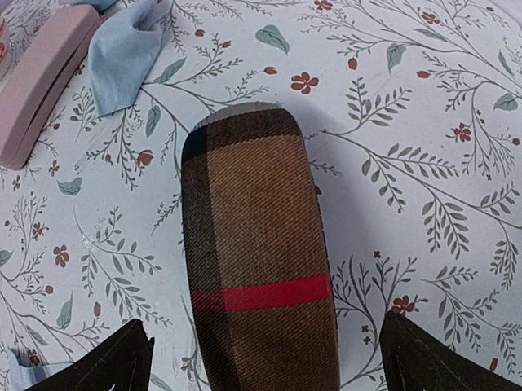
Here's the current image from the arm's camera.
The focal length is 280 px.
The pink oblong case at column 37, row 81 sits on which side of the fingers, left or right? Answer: Left, I think.
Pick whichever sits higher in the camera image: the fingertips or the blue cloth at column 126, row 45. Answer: The blue cloth at column 126, row 45 is higher in the camera image.
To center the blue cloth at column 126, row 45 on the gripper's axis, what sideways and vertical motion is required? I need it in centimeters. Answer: The gripper should go 9.6 cm left and 11.3 cm up.
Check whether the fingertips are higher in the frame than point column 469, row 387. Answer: Yes.
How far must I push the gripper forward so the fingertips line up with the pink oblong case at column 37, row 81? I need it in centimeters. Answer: Looks like 12.3 cm.
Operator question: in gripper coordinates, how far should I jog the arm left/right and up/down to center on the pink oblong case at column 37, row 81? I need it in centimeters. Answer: It's 18.3 cm left and 10.1 cm up.
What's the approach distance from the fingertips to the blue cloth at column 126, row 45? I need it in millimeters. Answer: 126 mm from the fingertips.
